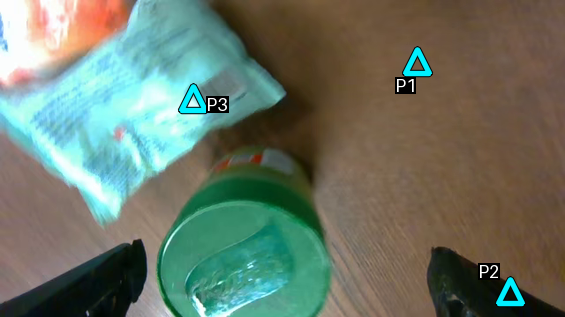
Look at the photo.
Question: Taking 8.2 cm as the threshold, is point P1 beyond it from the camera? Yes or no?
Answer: yes

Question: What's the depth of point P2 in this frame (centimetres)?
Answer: 6.5 cm

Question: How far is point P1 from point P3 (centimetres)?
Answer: 12.9 cm

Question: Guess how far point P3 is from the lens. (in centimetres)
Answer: 13.9 cm

